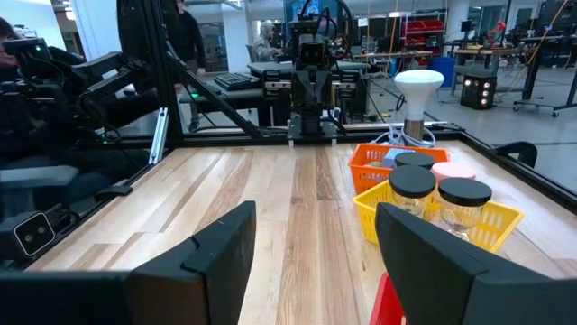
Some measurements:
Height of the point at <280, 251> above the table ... 0.0 inches.
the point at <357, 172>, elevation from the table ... 1.7 inches.
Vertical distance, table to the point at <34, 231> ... 1.4 inches.
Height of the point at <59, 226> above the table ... 0.6 inches.
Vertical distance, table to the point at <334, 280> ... 0.0 inches.
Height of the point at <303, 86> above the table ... 6.5 inches.
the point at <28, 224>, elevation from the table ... 1.9 inches.
